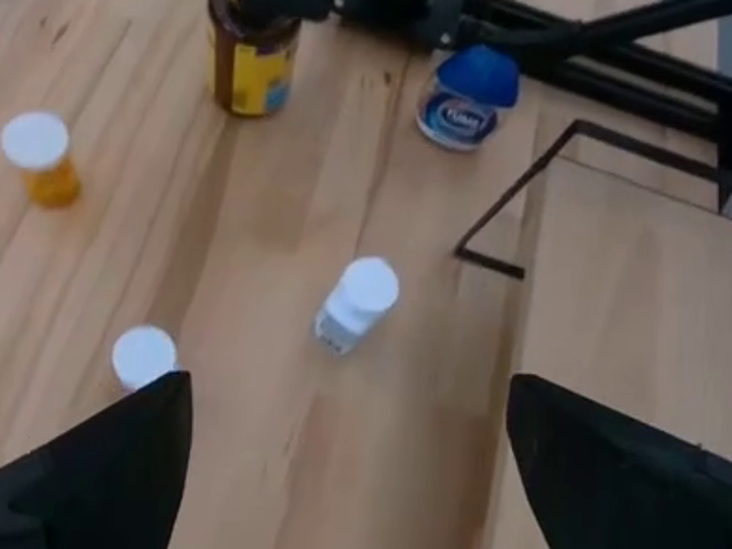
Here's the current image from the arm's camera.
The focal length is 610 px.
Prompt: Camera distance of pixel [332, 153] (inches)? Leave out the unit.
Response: 21.6

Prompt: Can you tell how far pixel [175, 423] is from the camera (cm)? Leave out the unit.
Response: 9.0

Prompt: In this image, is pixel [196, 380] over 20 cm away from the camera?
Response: yes

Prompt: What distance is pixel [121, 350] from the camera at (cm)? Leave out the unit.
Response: 35.8

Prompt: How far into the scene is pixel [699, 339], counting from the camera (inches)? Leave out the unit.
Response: 15.0

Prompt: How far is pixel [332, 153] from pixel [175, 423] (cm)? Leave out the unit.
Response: 47.7

